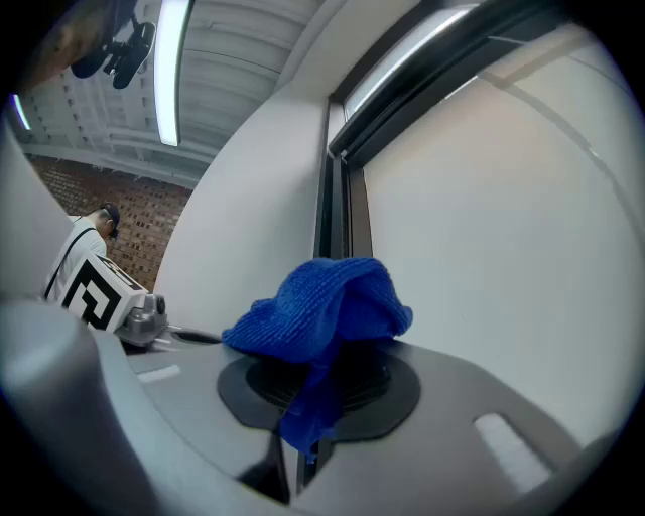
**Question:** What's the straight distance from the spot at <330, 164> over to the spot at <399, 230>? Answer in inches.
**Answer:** 11.6 inches

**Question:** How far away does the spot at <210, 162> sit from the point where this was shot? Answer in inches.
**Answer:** 48.4 inches

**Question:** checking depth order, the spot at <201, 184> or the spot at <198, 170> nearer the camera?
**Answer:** The spot at <201, 184>

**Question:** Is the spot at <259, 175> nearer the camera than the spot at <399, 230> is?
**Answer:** Nope

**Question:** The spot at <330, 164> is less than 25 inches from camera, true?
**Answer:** Yep

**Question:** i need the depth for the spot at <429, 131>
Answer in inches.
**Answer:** 8.4 inches

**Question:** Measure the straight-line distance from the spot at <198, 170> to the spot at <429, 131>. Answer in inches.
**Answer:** 83.9 inches

